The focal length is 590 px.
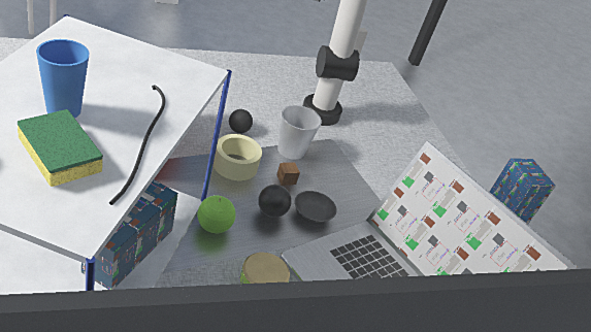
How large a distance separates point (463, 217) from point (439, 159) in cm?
11.7

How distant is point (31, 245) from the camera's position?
0.967 metres

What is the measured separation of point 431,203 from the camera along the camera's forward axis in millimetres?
1142

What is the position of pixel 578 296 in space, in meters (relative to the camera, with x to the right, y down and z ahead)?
(0.332, 0.154, 0.728)

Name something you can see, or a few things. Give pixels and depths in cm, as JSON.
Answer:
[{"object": "cup", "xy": [63, 77], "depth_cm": 72.3}, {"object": "ball", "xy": [274, 200], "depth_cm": 114.1}, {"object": "sponge", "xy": [59, 147], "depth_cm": 68.9}]

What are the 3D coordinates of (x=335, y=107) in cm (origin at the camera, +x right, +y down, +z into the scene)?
(9.9, -14.7, 149.1)

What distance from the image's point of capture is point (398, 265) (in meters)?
1.152

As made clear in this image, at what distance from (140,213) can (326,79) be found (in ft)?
2.100

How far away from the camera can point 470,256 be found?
108.6cm

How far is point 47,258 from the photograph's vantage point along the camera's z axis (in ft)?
3.140

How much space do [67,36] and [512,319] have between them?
77.3 centimetres

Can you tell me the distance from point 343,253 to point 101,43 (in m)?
0.587

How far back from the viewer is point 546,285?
2.264ft

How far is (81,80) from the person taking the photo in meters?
0.748

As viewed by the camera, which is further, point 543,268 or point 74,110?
point 543,268

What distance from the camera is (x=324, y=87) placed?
1.434 metres
